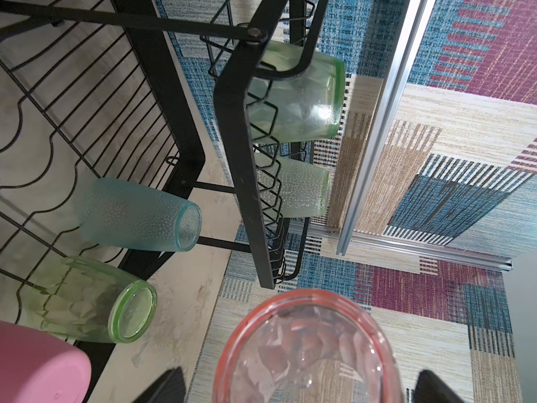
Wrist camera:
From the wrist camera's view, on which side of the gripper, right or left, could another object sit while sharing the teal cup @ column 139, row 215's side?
left
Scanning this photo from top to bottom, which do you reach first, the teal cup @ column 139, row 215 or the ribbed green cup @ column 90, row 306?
the teal cup
